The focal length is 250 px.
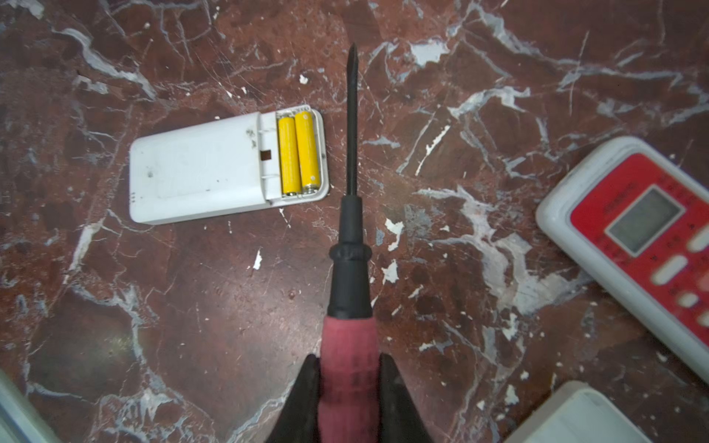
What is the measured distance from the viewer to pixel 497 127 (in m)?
0.139

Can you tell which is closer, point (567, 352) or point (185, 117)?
point (567, 352)

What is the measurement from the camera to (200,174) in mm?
152

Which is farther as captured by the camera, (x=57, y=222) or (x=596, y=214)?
(x=57, y=222)

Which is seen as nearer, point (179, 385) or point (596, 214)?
point (596, 214)

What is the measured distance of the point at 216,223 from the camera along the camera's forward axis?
0.551ft

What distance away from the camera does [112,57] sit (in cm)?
19.6

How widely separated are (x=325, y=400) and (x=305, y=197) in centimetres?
9.7

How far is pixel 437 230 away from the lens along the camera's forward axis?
14.1 cm

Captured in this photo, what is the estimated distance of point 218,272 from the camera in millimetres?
164

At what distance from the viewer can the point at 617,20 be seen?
132mm

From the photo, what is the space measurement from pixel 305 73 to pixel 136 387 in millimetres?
227

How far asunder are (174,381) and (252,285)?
0.264 ft

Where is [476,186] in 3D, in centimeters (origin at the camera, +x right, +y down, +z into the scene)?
(7.3, -1.9, 13.9)

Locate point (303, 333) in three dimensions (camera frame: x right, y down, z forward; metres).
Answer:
(-0.025, 0.062, 0.150)

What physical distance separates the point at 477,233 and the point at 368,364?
0.304 ft

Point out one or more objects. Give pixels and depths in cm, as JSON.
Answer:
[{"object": "pink-handled screwdriver", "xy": [350, 268], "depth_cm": 9.0}]

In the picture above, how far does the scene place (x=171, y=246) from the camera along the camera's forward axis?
173 millimetres
